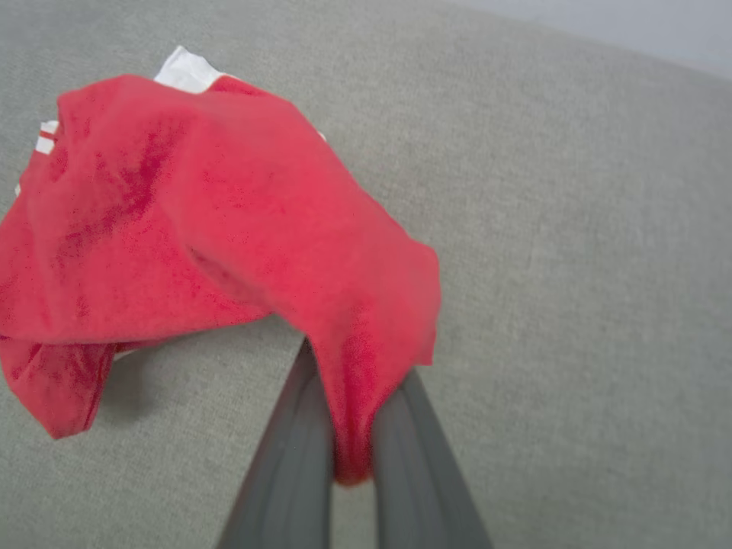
[INFO] deeper of point (x=557, y=158) and point (x=552, y=383): Point (x=557, y=158).
[INFO] point (x=570, y=329) distance from lens: 0.202 m.
[INFO] point (x=418, y=91) vs point (x=697, y=274) farther: Point (x=418, y=91).
[INFO] depth reading for point (x=79, y=299): 0.121 m.
[INFO] point (x=614, y=382) depth: 0.194 m.
[INFO] point (x=418, y=91) distance from point (x=557, y=158): 0.105 m.
